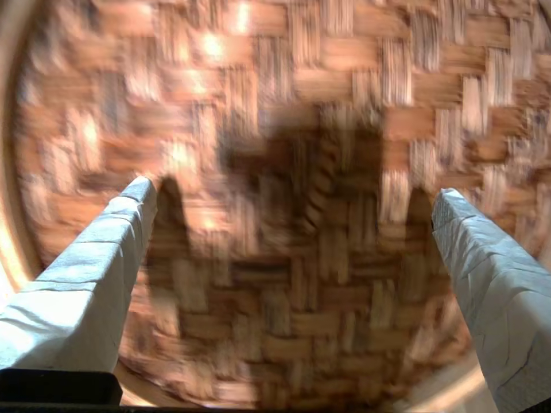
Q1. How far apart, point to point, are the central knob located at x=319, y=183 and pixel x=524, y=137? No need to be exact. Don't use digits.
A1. Ten centimetres

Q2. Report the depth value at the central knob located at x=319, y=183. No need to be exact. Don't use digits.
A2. Sixteen centimetres

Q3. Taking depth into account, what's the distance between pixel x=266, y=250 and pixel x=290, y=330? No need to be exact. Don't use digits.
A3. Four centimetres

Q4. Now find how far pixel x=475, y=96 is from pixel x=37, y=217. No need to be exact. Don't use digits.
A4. Twenty centimetres

